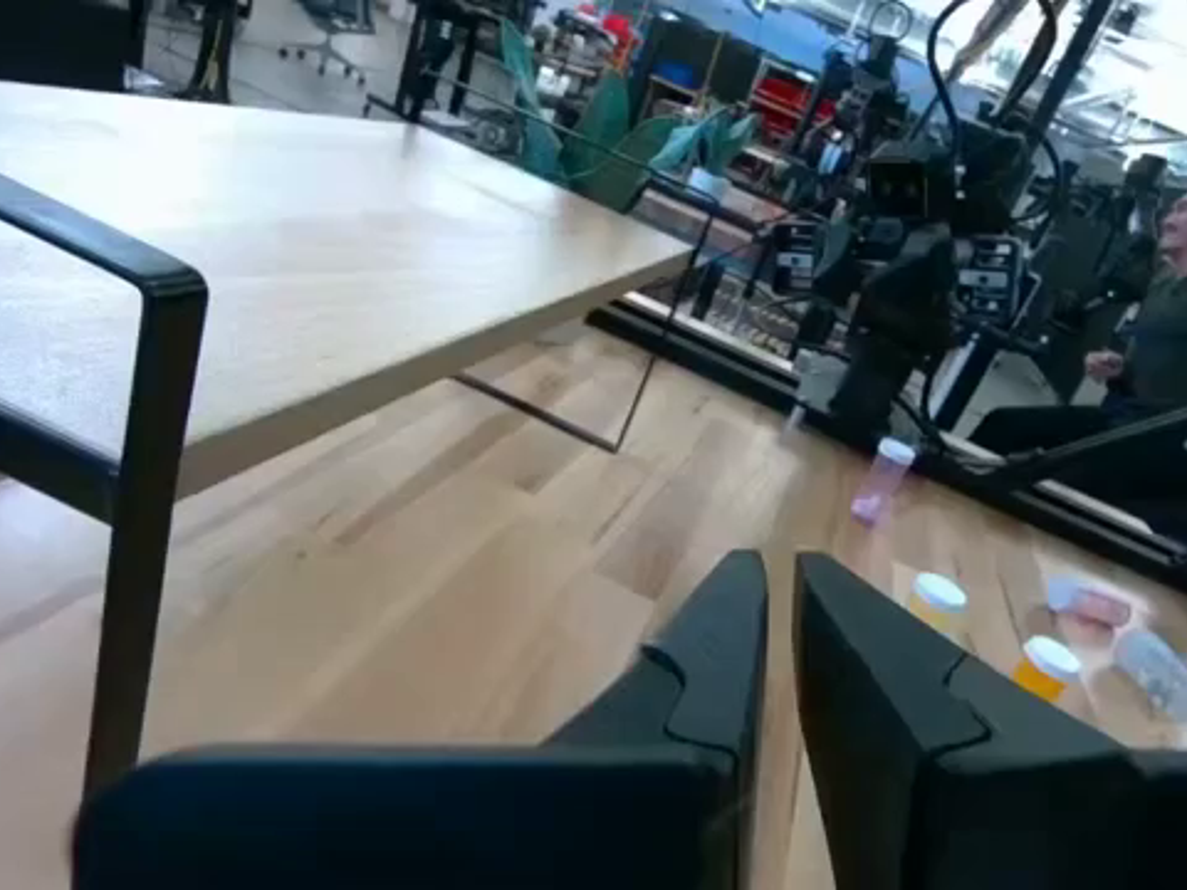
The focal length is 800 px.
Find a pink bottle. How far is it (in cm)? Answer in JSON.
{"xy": [896, 456], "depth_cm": 59.9}
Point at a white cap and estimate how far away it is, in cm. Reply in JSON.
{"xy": [1049, 653], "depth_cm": 39.3}
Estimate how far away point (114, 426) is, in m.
0.137
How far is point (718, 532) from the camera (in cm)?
50.2
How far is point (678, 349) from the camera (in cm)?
77.3
